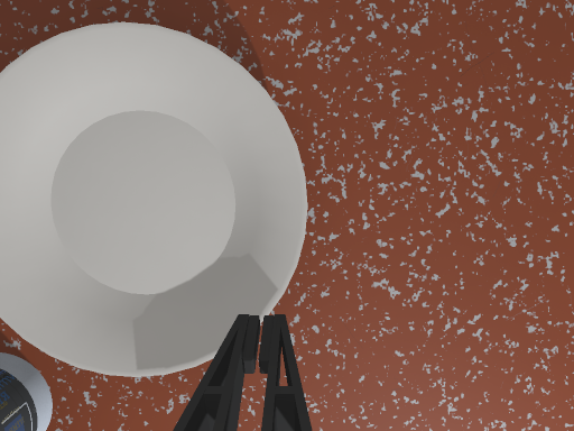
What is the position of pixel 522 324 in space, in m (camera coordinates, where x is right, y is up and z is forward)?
(0.143, -0.066, 0.241)

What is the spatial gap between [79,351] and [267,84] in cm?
18.1

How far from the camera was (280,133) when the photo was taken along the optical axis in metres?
0.206

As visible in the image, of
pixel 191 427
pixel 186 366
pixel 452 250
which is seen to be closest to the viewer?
pixel 191 427

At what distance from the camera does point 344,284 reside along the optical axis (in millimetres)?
237

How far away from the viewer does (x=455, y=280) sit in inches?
9.35

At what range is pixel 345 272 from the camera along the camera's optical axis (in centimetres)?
23.6

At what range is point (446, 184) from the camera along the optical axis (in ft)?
0.762

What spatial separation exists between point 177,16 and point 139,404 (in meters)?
0.230

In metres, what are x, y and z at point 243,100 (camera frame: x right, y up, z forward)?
(-0.023, 0.060, 0.208)

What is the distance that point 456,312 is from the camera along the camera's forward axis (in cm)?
23.9

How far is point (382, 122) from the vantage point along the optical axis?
0.750 feet

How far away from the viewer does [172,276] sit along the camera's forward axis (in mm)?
231

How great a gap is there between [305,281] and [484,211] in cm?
11.4

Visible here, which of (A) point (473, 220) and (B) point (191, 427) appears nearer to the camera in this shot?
(B) point (191, 427)

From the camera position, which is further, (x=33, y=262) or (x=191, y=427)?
(x=33, y=262)

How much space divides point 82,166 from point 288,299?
0.141 meters
